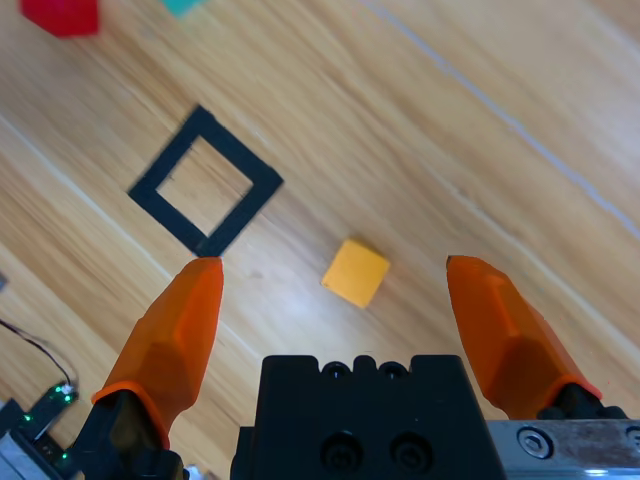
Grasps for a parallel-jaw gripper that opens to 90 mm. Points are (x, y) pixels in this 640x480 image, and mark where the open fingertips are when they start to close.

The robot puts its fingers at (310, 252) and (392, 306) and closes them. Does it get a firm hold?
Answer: Yes

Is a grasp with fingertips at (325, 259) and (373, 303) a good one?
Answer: Yes

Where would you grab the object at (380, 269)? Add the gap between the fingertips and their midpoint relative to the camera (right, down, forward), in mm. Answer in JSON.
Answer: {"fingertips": [[323, 253], [388, 290]], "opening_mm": 62, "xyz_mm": [30, 19, 325]}

